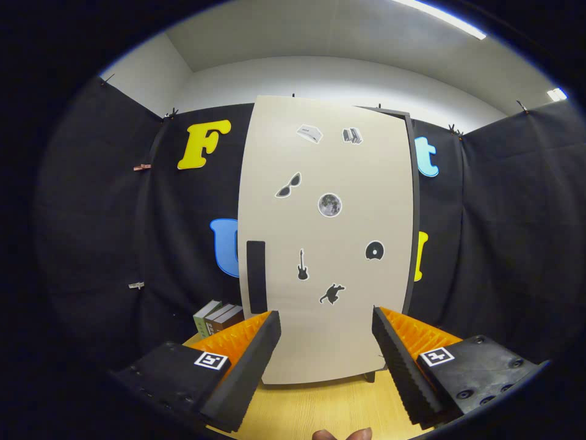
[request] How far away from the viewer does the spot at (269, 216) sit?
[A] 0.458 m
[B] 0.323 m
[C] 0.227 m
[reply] B
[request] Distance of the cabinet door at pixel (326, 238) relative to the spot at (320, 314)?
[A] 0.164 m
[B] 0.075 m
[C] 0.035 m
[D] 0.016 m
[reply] A
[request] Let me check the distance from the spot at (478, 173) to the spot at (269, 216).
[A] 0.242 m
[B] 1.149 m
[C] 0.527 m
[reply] B
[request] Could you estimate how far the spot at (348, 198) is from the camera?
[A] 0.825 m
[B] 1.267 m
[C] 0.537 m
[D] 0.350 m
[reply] D
